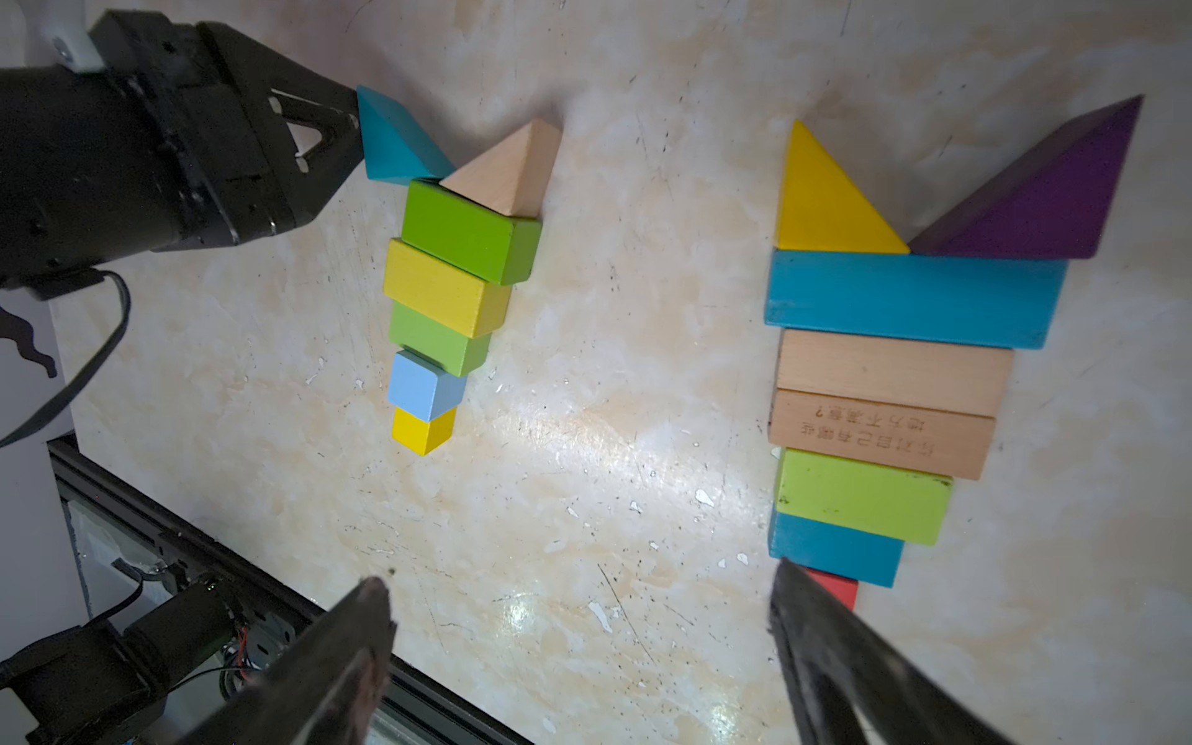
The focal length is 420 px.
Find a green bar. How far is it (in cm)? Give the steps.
Position in the image: (482, 241)
Opposite edges: (405, 211), (534, 258)
Size in the image = √((534 − 405)² + (258 − 211)²) = 137 px
Physical size ≈ 6.7 cm
Depth = focal length × physical size / size in the image = 420 × 6.7 / 137 = 20.5 cm
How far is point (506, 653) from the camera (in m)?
0.298
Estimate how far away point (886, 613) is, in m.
0.200
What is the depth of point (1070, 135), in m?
0.127
